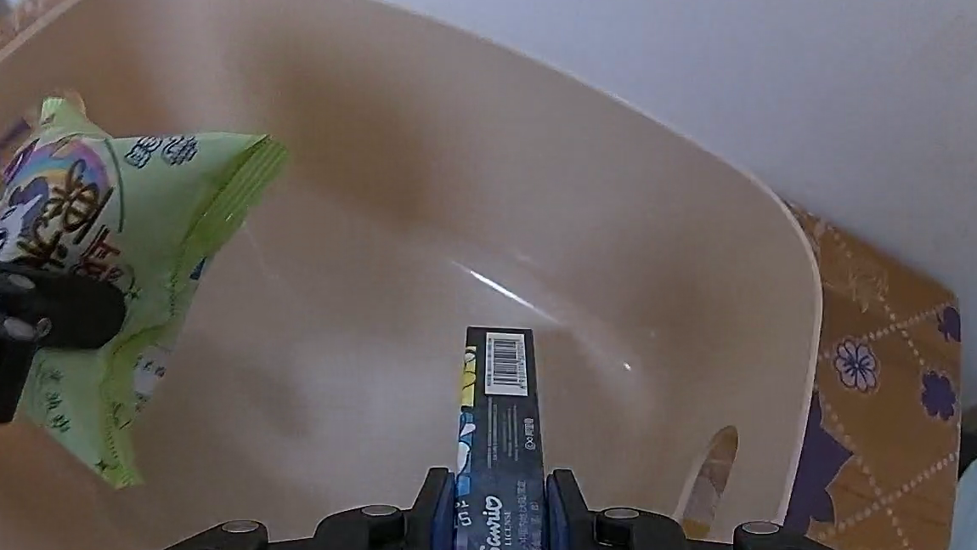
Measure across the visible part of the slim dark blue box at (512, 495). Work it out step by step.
Physical size ≈ 1.7 cm
Edges: (454, 494), (544, 497)
Apparent size = √((544 − 454)² + (497 − 494)²) = 90 px
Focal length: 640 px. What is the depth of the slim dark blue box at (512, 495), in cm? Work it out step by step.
Distance = focal length × physical size / apparent size = 640 × 1.7 / 90 = 12.1 cm
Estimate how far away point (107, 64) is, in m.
0.20
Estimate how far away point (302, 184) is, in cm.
25.4
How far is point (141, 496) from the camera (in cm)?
20.6
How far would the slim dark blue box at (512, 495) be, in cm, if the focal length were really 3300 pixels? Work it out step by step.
Distance = focal length × physical size / apparent size = 3300 × 1.7 / 90 = 62.3 cm
